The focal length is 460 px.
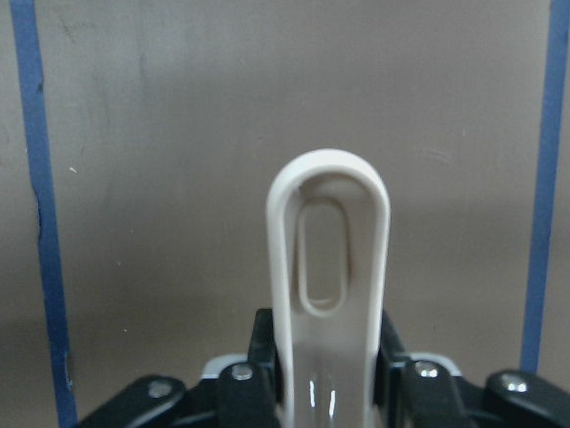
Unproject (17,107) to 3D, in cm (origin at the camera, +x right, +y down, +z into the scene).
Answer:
(-12.0, -4.8, 20.5)

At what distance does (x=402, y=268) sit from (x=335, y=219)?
0.042 metres

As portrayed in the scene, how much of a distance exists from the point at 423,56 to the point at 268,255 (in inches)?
4.58

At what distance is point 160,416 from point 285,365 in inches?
1.78

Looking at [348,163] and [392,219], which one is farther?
[392,219]

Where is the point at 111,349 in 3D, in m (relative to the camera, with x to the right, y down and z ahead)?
(-0.086, 0.067, 0.226)

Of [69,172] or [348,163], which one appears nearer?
[348,163]

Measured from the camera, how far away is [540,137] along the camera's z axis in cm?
21.5

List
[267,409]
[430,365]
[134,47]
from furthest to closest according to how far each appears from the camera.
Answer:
[134,47] → [430,365] → [267,409]

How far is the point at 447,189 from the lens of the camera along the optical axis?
217 mm

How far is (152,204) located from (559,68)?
0.655 feet

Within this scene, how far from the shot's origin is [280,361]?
13.3 centimetres

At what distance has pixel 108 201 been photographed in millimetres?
214

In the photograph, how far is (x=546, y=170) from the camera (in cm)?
21.7

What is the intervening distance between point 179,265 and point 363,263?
9.7 cm

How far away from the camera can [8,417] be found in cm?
23.0

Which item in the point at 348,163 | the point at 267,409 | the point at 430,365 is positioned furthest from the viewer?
the point at 348,163

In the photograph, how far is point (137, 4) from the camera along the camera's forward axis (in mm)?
200

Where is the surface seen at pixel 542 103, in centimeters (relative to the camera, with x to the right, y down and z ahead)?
(12.1, -5.2, 21.2)

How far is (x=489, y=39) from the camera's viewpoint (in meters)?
0.207

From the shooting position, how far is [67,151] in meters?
0.209

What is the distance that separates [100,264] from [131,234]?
0.021 m

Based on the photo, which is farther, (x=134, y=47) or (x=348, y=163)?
(x=134, y=47)
